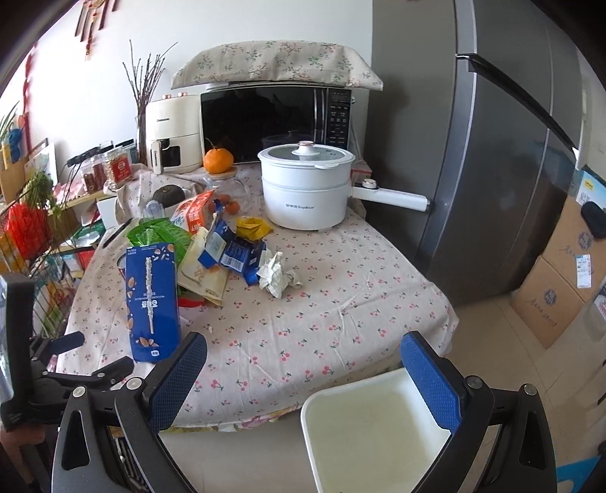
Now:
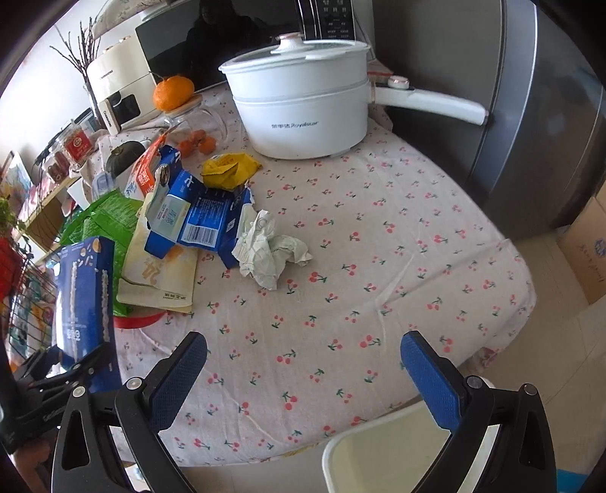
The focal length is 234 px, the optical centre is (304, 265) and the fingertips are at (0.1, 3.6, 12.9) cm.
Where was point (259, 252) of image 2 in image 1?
[276, 272]
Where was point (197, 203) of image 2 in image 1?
[230, 244]
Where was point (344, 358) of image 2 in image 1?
[319, 334]
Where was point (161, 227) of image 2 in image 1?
[210, 250]
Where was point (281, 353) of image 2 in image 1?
[281, 330]
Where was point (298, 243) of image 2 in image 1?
[296, 275]
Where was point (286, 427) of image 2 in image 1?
[281, 371]
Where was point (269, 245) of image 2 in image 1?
[282, 270]
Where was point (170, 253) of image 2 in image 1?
[212, 268]
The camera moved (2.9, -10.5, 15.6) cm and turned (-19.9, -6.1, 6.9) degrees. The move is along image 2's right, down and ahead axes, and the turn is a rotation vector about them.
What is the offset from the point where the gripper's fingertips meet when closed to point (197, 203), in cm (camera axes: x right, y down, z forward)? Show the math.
In image 1: (230, 244)
Lens distortion: too large to triangulate
Depth by eye ≈ 29.6 cm
Right of the camera ≈ -14.9 cm
Down from the camera ≈ -8.7 cm
From the fingertips = (right, down, depth) - fingertips = (-14.9, -8.7, 29.6) - (0.1, 3.6, 12.9) = (-15.0, -12.3, 16.7) cm
Between the fingers? no
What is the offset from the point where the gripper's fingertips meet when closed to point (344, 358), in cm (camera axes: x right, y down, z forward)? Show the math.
In image 1: (319, 334)
Lens distortion: small
With the camera's turn undone = (319, 334) rotated by (19.9, 6.1, -6.9) degrees = (347, 248)
Disparity in y = 248 - 358 = -110 px
Pixels from centre = 248 - 265 = -17 px
Depth = (focal length × move down - pixels from centre × move ahead) / disparity = (234 × (-10.5) - (-17) × 15.6) / (-110) = (-2457 - (-265.2)) / (-110) = -2191.8 / (-110) = 19.9 cm
Right of the camera ≈ 3.7 cm
Down from the camera ≈ 8.4 cm
From the fingertips = (right, down, depth) - fingertips = (3.7, 8.4, 19.9) - (0.1, 3.6, 12.9) = (3.6, 4.8, 7.0) cm
Between the fingers? no
